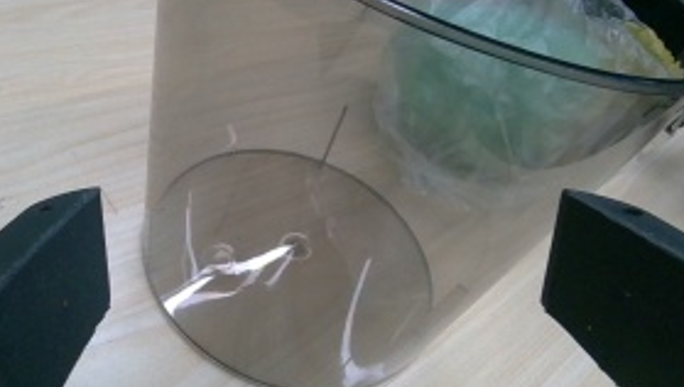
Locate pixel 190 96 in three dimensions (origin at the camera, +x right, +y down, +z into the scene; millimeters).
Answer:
(-39, -25, 134)

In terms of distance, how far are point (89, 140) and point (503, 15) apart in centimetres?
20.1

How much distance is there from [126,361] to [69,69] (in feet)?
0.61

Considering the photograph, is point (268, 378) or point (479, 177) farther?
point (268, 378)

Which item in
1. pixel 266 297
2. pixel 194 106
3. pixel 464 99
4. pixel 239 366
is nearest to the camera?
pixel 464 99

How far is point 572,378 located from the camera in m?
0.27

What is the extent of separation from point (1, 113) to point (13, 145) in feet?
0.08

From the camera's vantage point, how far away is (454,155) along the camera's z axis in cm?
11.6

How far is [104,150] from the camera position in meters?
0.26

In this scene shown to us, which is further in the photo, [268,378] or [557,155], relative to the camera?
[268,378]

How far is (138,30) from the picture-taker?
0.34 meters

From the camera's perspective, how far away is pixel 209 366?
0.20 metres

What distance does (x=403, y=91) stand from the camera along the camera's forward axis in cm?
10.5

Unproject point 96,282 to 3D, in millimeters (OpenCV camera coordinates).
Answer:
(-44, 16, 91)

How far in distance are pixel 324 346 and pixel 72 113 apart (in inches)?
7.45

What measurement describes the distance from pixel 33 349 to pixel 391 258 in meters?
0.09

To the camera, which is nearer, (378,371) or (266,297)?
(266,297)

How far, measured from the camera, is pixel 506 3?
0.683 ft

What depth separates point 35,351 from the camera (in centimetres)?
7.0

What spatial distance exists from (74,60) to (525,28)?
0.25 meters

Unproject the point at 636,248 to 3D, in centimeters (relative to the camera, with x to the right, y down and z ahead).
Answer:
(4.3, 0.8, 8.4)

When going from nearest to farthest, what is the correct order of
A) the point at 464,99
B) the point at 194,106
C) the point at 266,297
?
the point at 464,99 → the point at 194,106 → the point at 266,297

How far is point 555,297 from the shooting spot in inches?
4.12
